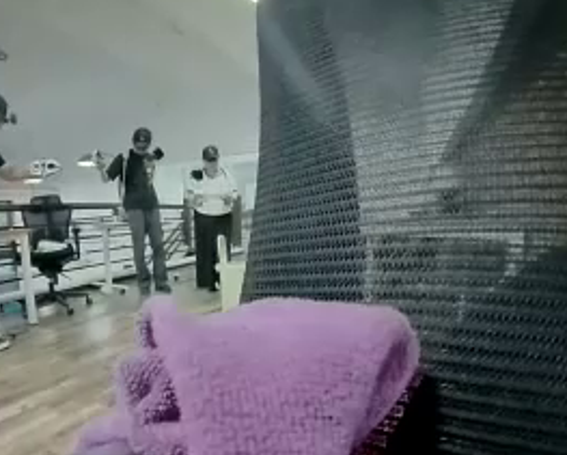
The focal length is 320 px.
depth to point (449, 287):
9.9 centimetres
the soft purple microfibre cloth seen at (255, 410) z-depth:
4.9 centimetres
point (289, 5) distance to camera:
20.1 centimetres
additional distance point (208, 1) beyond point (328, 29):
319.9 centimetres
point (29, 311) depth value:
195.2 centimetres
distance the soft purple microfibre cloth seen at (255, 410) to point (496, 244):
9.0 centimetres
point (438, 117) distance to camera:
12.6 centimetres
